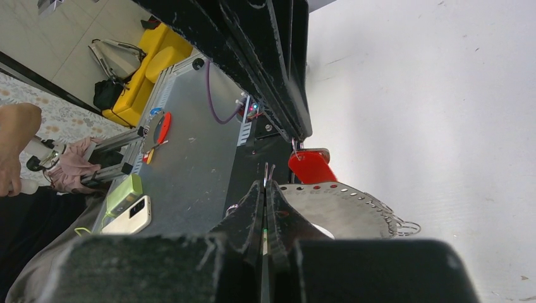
Q: The gripper is over the white phone and must go to the red key @ (308,164). Which way across the image should it move, left or right?
[A] right
[B] left
A: [A]
Q: If you faced the camera, which of your ears, left or right, would be nearer to the white phone?
[A] left
[B] right
A: [B]
Q: For an observer way out past the white phone and the red key @ (308,164), facing the camera, which would be the background object, the white phone or the red key @ (308,164)?
[A] the white phone
[B] the red key
A: [B]
Q: Would making a life-size cutout of the red key @ (308,164) as large as the green box @ (125,195) really is require scaling it up?
[A] yes
[B] no
A: [A]
Q: With focus locked on the red key @ (308,164), does the white phone sit behind the focus or in front of the focus?
[A] behind the focus
[B] in front of the focus
A: [A]
Q: Turn this picture through a half turn: is the green box @ (125,195) then on the right or left of it?
[A] right
[B] left
A: [A]
